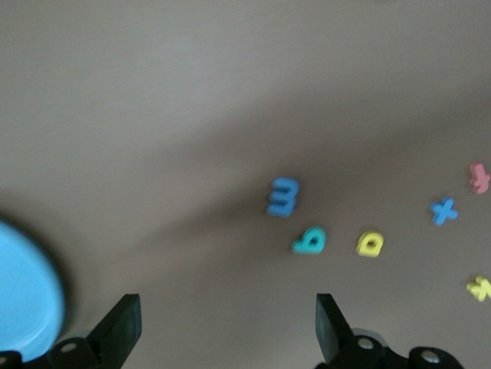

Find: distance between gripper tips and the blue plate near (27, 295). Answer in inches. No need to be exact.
11
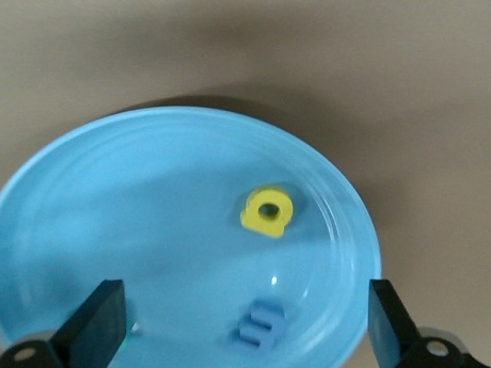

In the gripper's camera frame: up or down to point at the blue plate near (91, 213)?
up
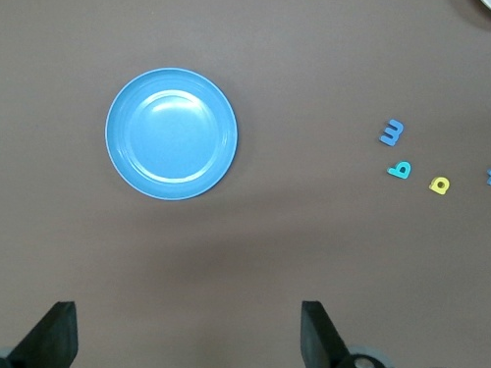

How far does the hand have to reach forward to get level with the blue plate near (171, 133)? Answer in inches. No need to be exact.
17
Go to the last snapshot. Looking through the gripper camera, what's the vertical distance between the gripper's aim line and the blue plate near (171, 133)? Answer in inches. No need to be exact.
3 up
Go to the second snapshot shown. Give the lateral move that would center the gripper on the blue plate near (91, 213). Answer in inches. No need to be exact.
3 to the left
